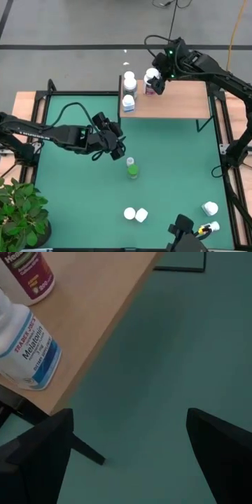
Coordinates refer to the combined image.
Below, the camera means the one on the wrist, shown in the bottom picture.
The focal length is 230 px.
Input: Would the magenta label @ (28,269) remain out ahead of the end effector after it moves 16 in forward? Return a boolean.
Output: False
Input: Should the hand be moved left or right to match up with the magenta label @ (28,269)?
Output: left
